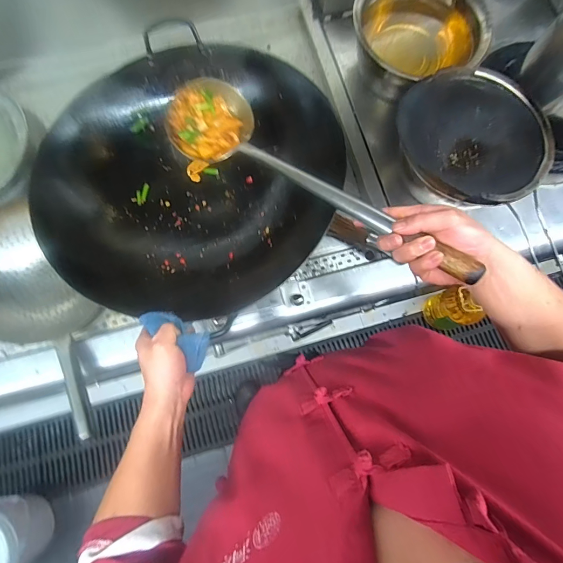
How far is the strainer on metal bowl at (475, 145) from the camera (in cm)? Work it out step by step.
Opposite edges: (397, 136), (554, 137)
Real size ≈ 32.4 cm
Size in the image = √((554 − 397)² + (137 − 136)²) = 157 px
Focal length ≈ 360 px
Depth = focal length × real size ÷ size in the image = 360 × 32.4 ÷ 157 = 74.3 cm
